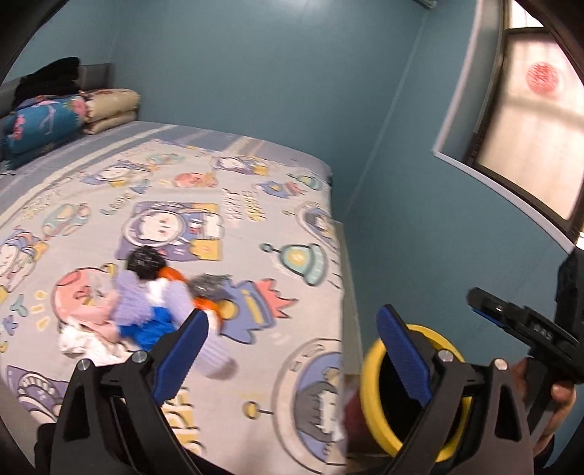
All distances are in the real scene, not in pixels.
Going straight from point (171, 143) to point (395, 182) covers 1.262 m.
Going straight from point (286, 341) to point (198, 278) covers 0.179 m.
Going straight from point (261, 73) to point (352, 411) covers 1.858 m.
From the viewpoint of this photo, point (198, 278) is 0.338 m away.
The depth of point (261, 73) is 1.266 m.
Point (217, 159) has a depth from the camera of 0.952 m.
